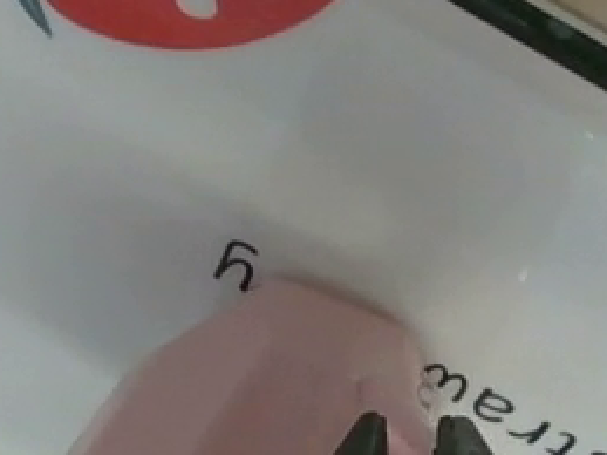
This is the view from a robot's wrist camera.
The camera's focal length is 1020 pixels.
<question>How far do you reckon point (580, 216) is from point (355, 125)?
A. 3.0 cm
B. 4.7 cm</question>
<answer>B</answer>
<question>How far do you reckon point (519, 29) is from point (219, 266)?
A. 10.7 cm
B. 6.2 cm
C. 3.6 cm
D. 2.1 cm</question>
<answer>A</answer>
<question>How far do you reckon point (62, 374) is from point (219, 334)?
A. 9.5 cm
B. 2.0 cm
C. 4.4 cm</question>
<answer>A</answer>
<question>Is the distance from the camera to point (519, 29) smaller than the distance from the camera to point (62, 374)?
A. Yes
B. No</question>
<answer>A</answer>
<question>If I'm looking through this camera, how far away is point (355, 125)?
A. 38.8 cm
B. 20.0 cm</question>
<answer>B</answer>
